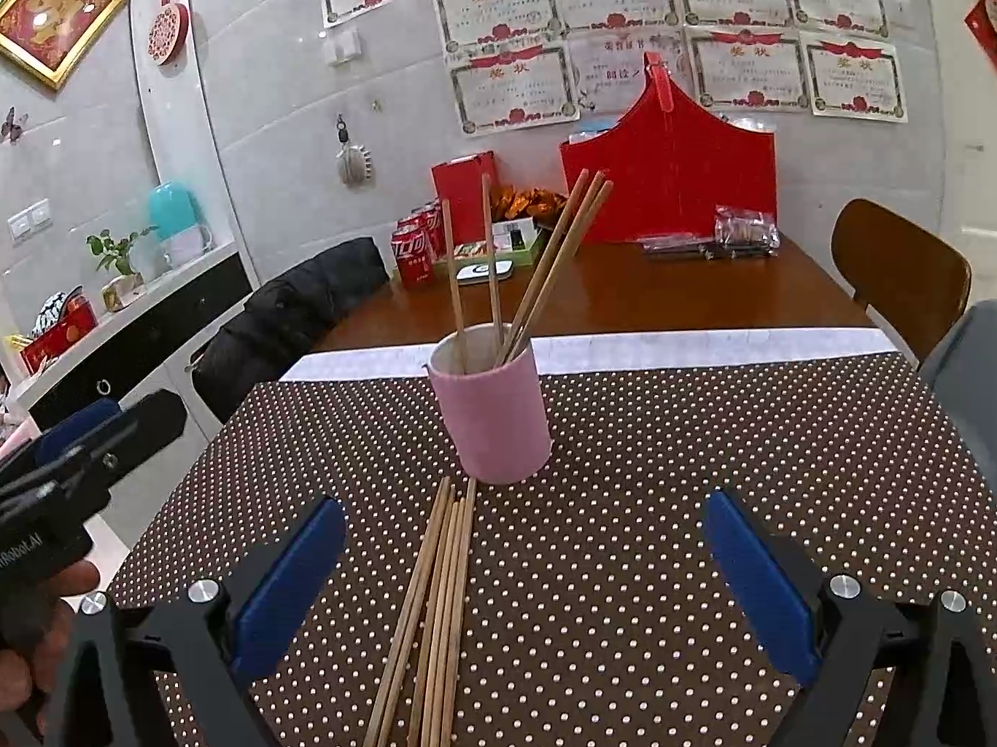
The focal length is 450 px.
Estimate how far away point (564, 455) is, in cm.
37.9
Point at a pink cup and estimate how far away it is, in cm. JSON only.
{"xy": [495, 413], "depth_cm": 32.7}
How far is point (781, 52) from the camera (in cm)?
68.8
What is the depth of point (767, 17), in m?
0.649
